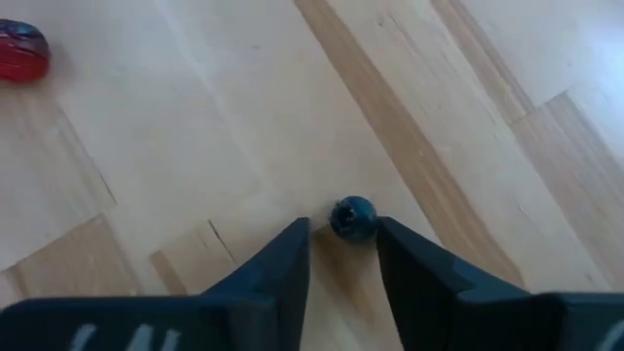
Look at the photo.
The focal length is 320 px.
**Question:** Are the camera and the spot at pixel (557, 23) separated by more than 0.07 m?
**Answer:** Yes

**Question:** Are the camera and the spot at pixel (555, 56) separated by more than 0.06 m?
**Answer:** Yes

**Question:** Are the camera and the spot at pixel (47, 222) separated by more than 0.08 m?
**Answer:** Yes

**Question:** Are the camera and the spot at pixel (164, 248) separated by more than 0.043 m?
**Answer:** Yes

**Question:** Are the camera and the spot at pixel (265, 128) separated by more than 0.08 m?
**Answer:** Yes

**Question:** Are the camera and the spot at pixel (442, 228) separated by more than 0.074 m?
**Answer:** Yes

